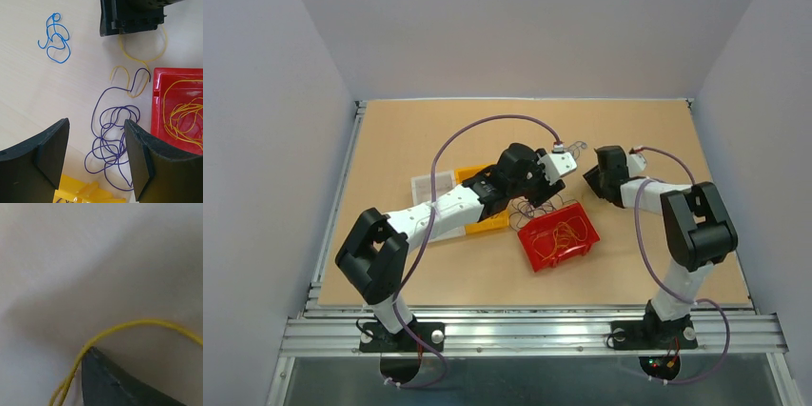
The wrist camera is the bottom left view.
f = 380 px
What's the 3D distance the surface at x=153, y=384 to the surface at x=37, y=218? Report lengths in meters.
0.079 meters.
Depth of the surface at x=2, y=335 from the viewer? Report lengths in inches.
6.6 inches.
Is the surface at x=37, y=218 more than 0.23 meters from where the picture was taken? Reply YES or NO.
NO.
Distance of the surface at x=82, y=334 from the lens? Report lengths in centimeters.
15.3 centimeters.
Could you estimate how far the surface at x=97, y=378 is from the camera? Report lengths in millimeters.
129 millimeters.
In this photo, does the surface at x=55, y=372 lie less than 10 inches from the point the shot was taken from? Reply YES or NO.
YES.
